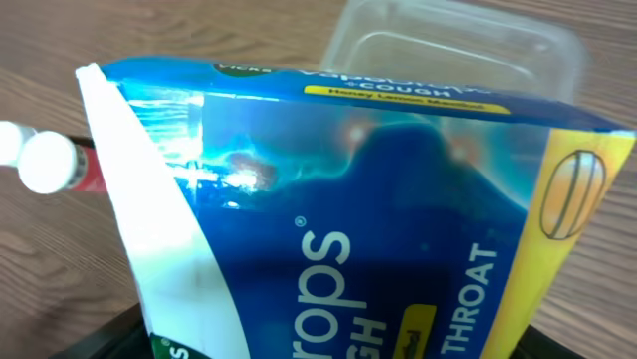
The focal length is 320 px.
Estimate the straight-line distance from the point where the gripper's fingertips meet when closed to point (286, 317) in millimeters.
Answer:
35

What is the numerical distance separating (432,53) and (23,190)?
0.446 meters

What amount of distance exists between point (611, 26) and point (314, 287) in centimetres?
33.4

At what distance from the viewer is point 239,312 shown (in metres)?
0.062

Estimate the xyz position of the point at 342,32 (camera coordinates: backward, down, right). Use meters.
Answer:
(-0.299, -0.135, 0.025)

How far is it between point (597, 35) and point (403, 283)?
1.031 ft

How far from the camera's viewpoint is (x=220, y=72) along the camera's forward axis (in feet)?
0.194

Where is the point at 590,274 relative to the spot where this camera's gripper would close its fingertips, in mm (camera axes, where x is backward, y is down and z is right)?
(-139, 35, 201)

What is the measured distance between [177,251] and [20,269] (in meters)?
0.407

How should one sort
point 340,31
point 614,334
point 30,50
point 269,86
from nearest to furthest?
1. point 269,86
2. point 614,334
3. point 340,31
4. point 30,50

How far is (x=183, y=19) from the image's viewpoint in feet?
1.111

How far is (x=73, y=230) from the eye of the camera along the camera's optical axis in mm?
331

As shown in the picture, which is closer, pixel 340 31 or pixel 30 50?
pixel 340 31

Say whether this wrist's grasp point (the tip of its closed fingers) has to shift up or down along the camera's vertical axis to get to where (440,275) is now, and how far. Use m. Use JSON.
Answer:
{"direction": "up", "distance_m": 0.017}

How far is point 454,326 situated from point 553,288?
0.238 m

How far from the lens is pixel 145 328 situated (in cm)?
6.7

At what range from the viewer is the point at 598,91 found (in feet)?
0.815

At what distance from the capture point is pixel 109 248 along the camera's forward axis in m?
0.319

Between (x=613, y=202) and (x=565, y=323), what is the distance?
0.095 m

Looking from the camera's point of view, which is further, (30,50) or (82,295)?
(30,50)

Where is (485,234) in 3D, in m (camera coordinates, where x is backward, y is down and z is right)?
(-0.056, 0.010, 0.029)

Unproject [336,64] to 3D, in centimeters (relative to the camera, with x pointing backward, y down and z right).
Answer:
(-29.5, -10.4, 1.9)

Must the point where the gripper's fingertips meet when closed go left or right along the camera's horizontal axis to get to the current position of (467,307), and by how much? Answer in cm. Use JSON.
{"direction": "right", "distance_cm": 2.8}

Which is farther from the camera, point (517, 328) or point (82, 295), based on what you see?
point (82, 295)

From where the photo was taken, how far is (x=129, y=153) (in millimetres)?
56

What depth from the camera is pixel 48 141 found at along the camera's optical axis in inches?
7.13

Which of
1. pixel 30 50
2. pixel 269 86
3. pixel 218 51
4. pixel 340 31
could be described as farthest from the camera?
pixel 30 50
